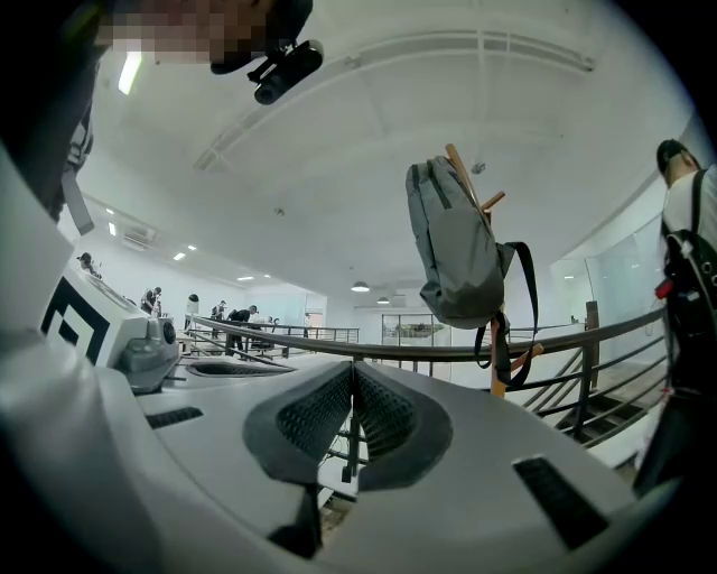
### Would you say the bag @ 455,251 sits under 0.36m away from the camera? (Y/N)
Y

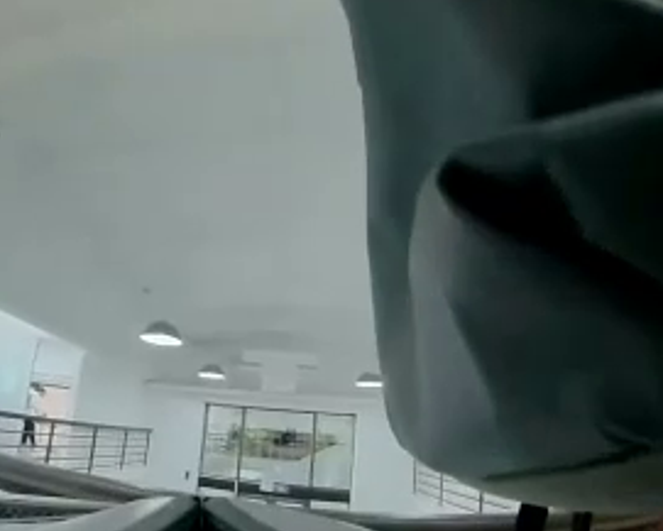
### Would you say the spot at 309,419 sits under 10m away from the camera? (Y/N)
Y

